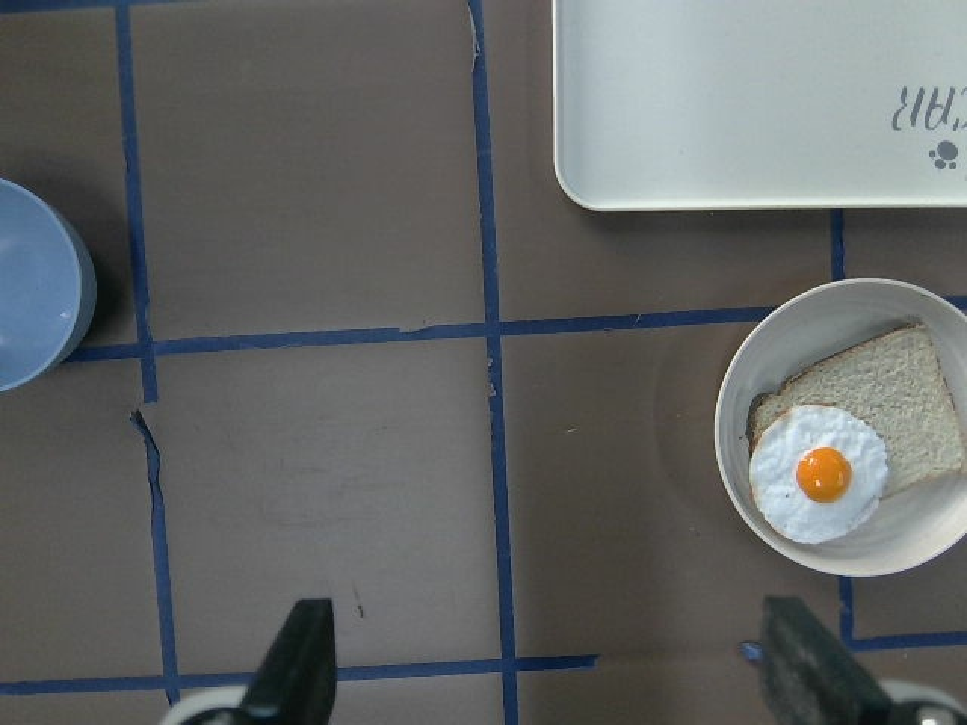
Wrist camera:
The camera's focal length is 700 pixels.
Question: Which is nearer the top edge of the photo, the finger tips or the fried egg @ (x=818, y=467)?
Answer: The fried egg @ (x=818, y=467)

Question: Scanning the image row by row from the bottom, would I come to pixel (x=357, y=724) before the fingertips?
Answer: Yes

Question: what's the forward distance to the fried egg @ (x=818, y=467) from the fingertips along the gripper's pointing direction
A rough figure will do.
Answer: Around 30 centimetres

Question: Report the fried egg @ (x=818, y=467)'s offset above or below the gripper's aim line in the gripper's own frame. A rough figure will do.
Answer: Down by 4 centimetres

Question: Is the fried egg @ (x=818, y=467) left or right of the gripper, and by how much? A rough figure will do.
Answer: Right by 20 centimetres

